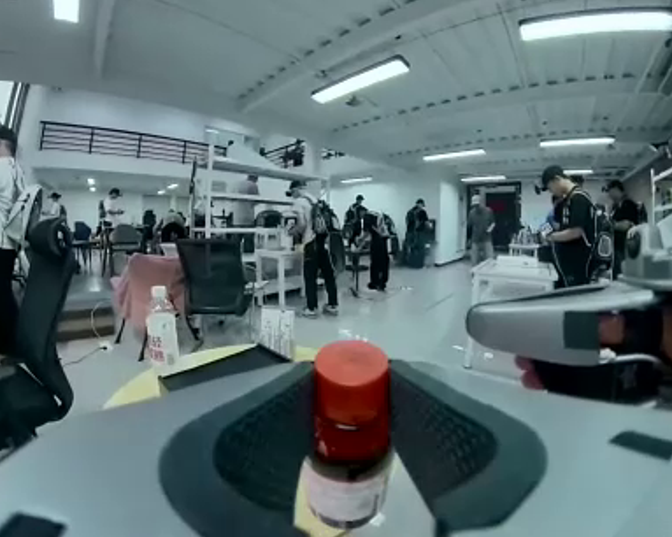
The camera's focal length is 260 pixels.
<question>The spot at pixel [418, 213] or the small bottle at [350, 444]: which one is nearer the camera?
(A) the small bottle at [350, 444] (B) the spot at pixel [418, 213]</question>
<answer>A</answer>
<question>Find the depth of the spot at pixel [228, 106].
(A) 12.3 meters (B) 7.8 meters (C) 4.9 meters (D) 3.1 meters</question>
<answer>D</answer>
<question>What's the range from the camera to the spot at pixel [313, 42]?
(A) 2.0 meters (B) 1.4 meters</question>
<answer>A</answer>
